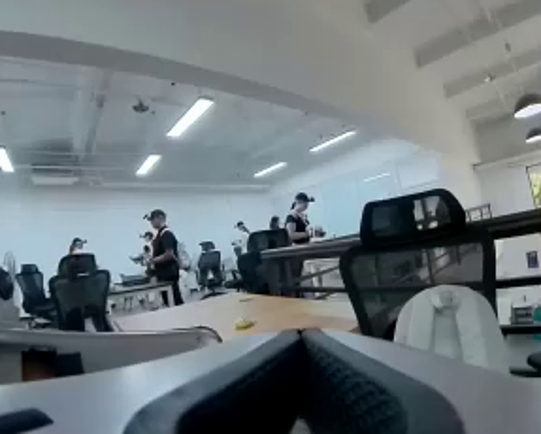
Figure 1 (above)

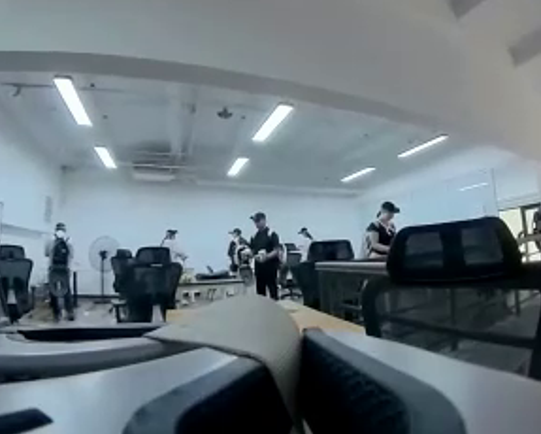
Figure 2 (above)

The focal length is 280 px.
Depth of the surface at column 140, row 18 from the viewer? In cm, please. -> roughly 144 cm
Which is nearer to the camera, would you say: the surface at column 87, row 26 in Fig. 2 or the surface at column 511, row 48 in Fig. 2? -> the surface at column 87, row 26 in Fig. 2
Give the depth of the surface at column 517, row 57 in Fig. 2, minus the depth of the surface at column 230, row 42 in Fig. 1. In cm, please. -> 103 cm
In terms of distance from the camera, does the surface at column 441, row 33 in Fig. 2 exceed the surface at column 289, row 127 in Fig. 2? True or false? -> false
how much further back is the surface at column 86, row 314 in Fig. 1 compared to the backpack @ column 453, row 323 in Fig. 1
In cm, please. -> roughly 147 cm
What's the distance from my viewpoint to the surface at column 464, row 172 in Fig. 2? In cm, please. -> roughly 427 cm
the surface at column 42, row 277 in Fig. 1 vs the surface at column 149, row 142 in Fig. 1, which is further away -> the surface at column 149, row 142 in Fig. 1
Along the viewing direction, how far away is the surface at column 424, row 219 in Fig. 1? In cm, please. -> roughly 89 cm
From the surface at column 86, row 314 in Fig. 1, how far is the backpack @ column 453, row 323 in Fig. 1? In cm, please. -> roughly 250 cm
